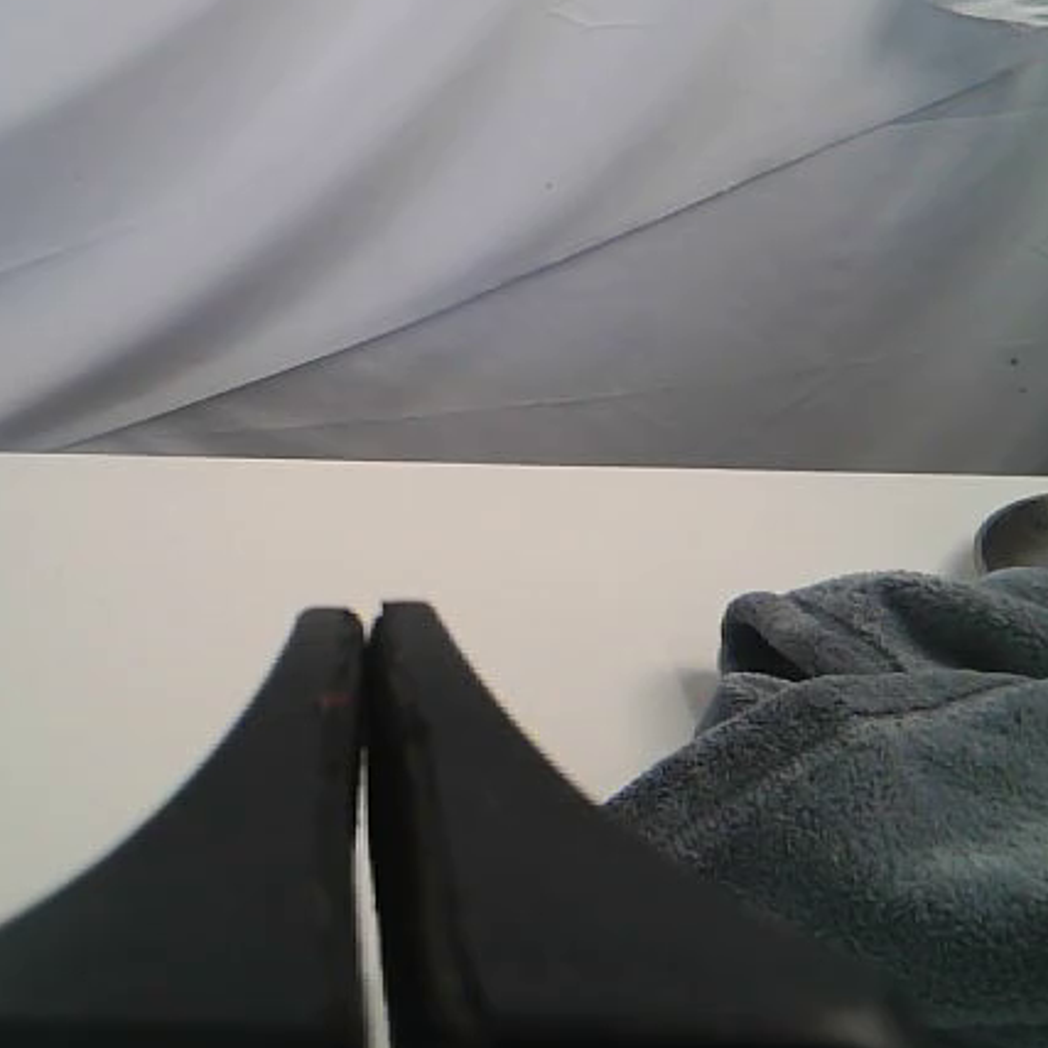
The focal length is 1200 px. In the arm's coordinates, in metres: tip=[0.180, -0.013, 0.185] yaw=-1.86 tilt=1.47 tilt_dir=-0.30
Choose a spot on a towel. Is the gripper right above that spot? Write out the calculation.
Towel: at (928, 769)
Spot straight below the gripper: below the image
Gap right in the image ≈ 0.107 m
Gap up in the image ≈ 0.080 m
Image right, in the arm's axes = (cos(yaw), sin(yaw)) = (cos(-1.86), sin(-1.86)) = (-0.285, -0.958)
Image up, in the arm's axes = (-sin(yaw), cos(yaw)) = (0.958, -0.285)
Move = gap right * image right + gap up * image up = 0.107 * (-0.285, -0.958) + 0.080 * (0.958, -0.285) = (0.046, -0.125) m
Goal = tip + move = (0.180, -0.013) + (0.046, -0.125) = (0.226, -0.138) m
Distance to move = sqrt(0.046^2 + (-0.125)^2) = 0.133 m
Lined up (within 0.02 m)? 0.133 >= 0.02, so no
